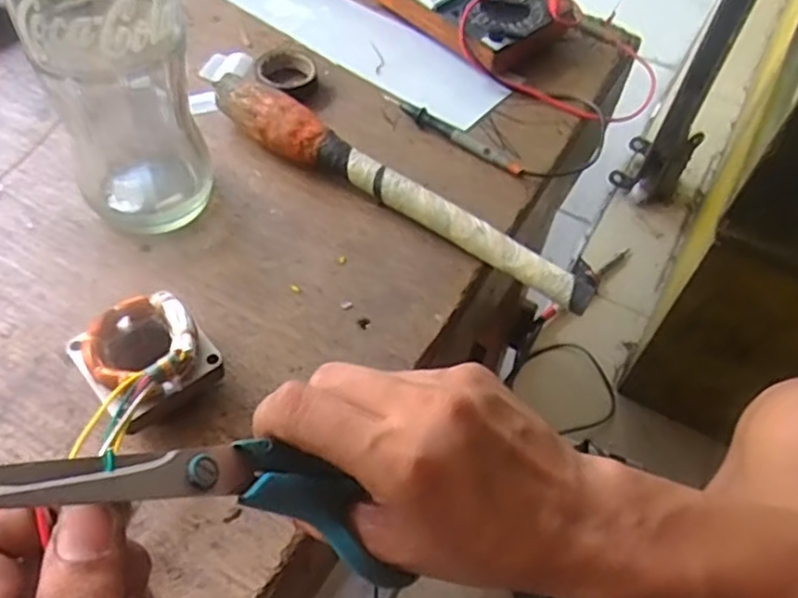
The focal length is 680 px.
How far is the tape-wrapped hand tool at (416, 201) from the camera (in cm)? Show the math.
Edges: (215, 85), (585, 308)
Real size across the view ≈ 28.5 cm
Size in the image = √((585 - 215)² + (308 - 85)²) = 432 px
Distance from the camera = focal length × real size / size in the image = 680 × 28.5 / 432 = 44.9 cm
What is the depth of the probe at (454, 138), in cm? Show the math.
Edges: (384, 95), (521, 174)
Real size across the view ≈ 11.6 cm
Size in the image = √((521 - 384)² + (174 - 95)²) = 158 px
Distance from the camera = focal length × real size / size in the image = 680 × 11.6 / 158 = 49.9 cm
